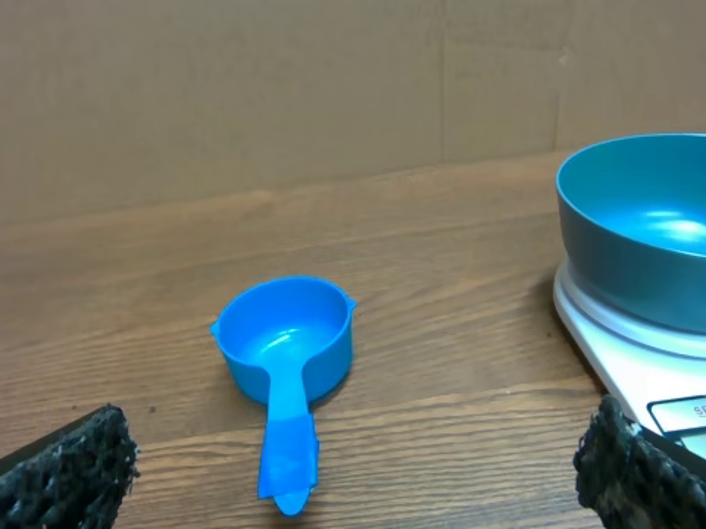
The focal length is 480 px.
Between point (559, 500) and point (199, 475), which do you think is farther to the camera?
point (199, 475)

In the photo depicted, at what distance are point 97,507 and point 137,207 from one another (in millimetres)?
574

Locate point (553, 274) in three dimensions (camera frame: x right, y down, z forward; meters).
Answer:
(0.166, 0.008, 0.389)

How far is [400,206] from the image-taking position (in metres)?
0.52

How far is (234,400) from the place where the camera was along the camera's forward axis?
12.34 inches

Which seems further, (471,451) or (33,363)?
(33,363)

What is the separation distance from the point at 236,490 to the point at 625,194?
0.33 metres

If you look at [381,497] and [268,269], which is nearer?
[381,497]

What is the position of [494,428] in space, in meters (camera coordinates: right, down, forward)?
(0.082, 0.095, 0.273)

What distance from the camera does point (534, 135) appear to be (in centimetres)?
60.1

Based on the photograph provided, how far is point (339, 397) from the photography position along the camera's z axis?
306 mm

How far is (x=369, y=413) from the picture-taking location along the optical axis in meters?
0.29

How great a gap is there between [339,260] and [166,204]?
275mm

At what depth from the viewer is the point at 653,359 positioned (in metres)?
0.27

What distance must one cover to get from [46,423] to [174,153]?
0.35m

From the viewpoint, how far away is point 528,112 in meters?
0.58

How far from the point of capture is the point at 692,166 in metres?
0.34

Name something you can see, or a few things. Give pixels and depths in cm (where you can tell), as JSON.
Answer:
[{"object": "deep blue bowl", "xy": [696, 228], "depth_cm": 33.8}, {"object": "brown cardboard wall", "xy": [262, 102], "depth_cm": 55.3}, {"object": "small blue scoop", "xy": [284, 353]}]
